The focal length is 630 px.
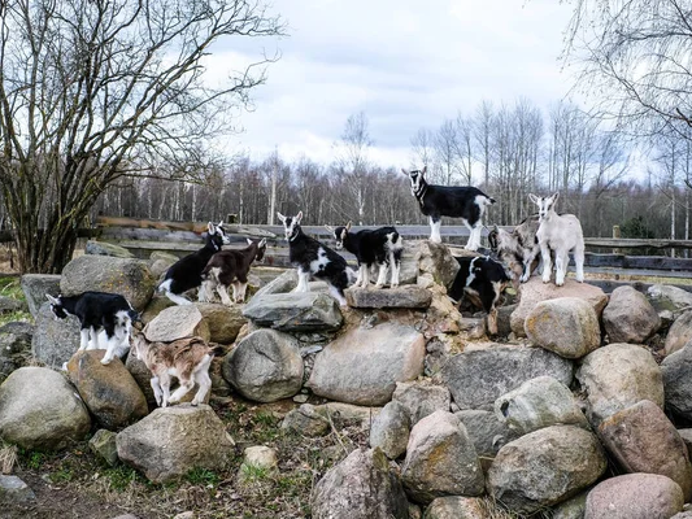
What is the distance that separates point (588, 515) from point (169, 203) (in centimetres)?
3173

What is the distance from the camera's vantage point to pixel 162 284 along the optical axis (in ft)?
28.7

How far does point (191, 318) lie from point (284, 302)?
118cm

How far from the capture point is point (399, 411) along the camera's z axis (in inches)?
246

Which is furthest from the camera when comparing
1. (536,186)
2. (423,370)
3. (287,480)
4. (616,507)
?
(536,186)

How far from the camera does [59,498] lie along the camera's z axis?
6.16m

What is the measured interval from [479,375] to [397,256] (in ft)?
5.78

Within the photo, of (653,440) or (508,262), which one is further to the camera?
(508,262)

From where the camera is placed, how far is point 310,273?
8036 mm

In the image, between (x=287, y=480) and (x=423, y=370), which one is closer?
(x=287, y=480)

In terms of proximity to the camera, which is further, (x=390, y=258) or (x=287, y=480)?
(x=390, y=258)

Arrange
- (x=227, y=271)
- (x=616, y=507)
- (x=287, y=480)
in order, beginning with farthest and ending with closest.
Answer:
(x=227, y=271)
(x=287, y=480)
(x=616, y=507)

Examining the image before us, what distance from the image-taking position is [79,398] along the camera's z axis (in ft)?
23.0

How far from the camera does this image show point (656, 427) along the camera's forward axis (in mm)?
5069

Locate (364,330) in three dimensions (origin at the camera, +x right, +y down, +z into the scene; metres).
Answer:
(0.23, 0.88, 7.84)

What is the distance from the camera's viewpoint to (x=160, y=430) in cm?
621

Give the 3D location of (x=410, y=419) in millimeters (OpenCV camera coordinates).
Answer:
(672, 1661, 6532)

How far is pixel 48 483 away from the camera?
6.40 metres

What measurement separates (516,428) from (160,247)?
1082 cm

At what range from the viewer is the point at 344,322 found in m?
7.99

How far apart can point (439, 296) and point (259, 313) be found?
2.26m

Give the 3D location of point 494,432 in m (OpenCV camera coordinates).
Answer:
(1.43, 1.67, 6.09)

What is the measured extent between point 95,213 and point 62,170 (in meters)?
2.20
